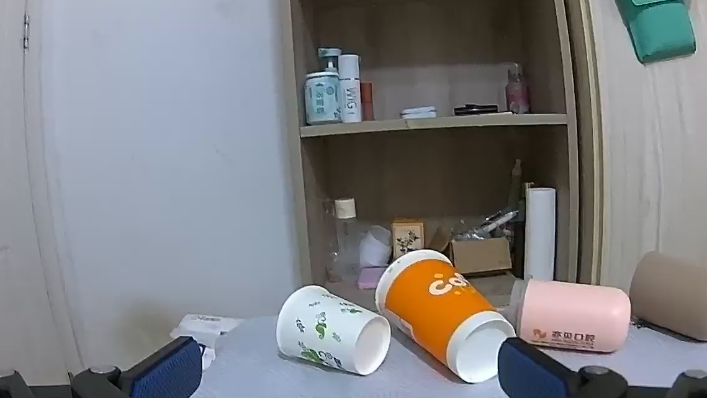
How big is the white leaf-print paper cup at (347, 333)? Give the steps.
True size ≈ 10.0 cm
Opposite edges: (279, 314), (389, 346)
Size in pixels = sqrt((389 - 279)^2 + (346 - 314)^2) = 115 px
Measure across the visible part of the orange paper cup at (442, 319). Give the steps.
True size ≈ 6.7 cm
Opposite edges: (420, 345), (472, 286)
Size in pixels = sqrt((472 - 420)^2 + (345 - 286)^2) = 79 px
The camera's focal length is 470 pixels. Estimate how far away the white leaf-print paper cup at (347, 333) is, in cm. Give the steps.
Depth = focal length * true size / size in pixels = 470 * 10.0 / 115 = 40.9 cm
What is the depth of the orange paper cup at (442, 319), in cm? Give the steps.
Depth = focal length * true size / size in pixels = 470 * 6.7 / 79 = 39.9 cm
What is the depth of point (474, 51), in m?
0.954
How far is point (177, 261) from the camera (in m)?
1.224
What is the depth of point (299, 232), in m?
0.806
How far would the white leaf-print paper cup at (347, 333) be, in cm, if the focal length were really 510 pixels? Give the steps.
Depth = focal length * true size / size in pixels = 510 * 10.0 / 115 = 44.3 cm
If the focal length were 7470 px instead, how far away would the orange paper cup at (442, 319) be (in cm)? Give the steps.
Depth = focal length * true size / size in pixels = 7470 * 6.7 / 79 = 633.5 cm
